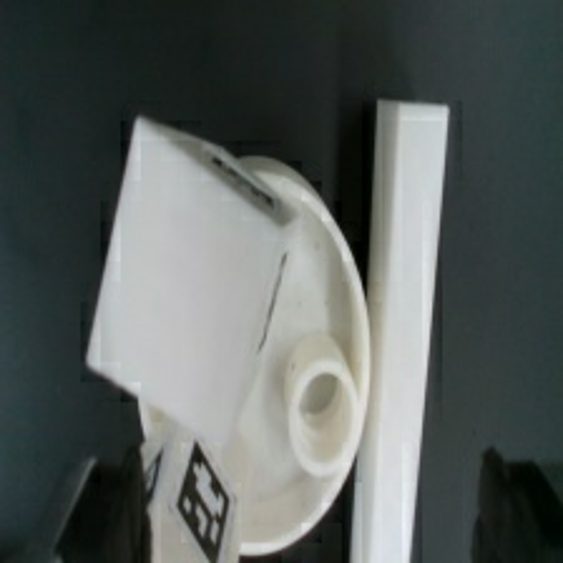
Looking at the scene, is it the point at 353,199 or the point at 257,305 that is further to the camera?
the point at 353,199

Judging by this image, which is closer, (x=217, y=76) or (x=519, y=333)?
(x=217, y=76)

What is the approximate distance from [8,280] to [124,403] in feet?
0.204

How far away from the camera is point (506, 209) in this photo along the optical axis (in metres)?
0.201

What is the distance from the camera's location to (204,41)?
17.9 cm

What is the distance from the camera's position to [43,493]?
207 mm

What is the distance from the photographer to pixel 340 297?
18.9 cm

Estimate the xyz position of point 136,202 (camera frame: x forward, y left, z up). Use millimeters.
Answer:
(90, 34, 10)

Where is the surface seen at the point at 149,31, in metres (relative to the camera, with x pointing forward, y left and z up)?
(0.177, 0.060, 0.061)

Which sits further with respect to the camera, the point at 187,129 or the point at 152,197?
the point at 187,129

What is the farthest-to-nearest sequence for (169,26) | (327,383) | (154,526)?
(327,383) > (169,26) > (154,526)

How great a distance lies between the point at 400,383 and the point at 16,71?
0.613 feet

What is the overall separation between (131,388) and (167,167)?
0.103 feet

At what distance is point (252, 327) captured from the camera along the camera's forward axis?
3.77 inches

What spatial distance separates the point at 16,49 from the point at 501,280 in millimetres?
239

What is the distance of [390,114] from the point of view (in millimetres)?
169

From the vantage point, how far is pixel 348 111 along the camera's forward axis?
0.617 ft

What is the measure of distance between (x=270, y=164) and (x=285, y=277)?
0.032 metres

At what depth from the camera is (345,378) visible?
177 mm

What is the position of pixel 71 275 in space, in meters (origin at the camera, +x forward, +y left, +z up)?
(0.190, 0.102, 0.000)

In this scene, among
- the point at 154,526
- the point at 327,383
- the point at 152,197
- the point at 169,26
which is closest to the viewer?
the point at 152,197

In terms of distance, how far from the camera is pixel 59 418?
0.659 feet

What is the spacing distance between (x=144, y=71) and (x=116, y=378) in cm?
10.9
